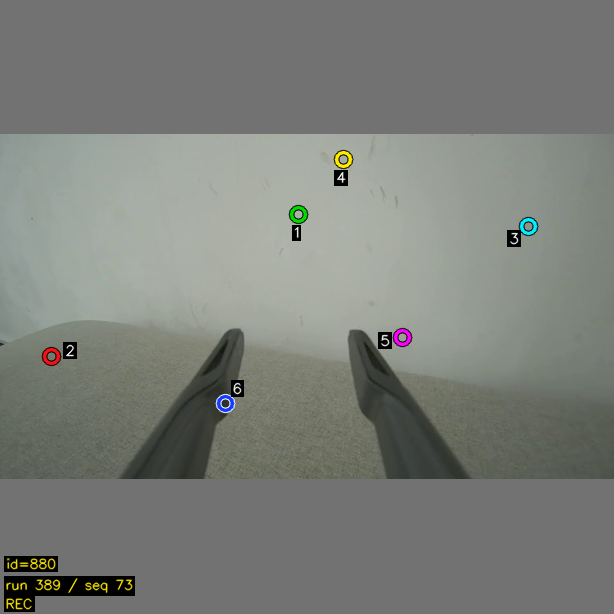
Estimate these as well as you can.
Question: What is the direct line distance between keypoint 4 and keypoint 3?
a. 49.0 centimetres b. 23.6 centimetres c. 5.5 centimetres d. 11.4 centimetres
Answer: b.

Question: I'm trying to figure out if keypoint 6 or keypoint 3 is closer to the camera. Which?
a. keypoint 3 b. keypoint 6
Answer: b.

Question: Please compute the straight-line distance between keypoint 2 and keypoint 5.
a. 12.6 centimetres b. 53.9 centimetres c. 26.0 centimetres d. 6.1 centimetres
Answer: b.

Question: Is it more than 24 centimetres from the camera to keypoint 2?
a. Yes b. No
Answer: a.

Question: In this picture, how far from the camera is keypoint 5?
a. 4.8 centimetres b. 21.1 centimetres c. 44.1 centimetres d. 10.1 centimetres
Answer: c.

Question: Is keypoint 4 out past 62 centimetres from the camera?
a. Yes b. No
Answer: b.

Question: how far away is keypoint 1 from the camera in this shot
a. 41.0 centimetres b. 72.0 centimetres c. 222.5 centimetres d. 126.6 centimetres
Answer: a.

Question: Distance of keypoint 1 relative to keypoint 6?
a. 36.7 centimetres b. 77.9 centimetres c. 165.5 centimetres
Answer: a.

